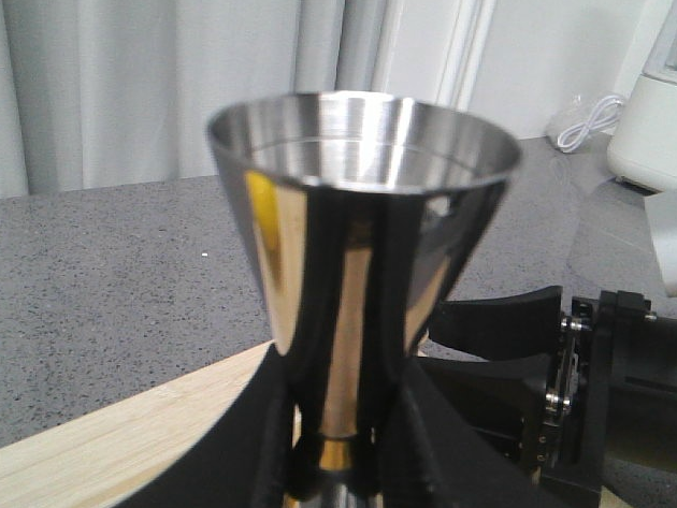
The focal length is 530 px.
1. From the camera, how far is the point at [360, 83] (inches)? Return JSON.
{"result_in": 27.5}
2. From the camera, how far is the point at [556, 105] (inches)? Return JSON.
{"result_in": 39.5}
3. From this vantage point, how far off is the point at [28, 219] (inches)? Return JSON.
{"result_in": 18.2}
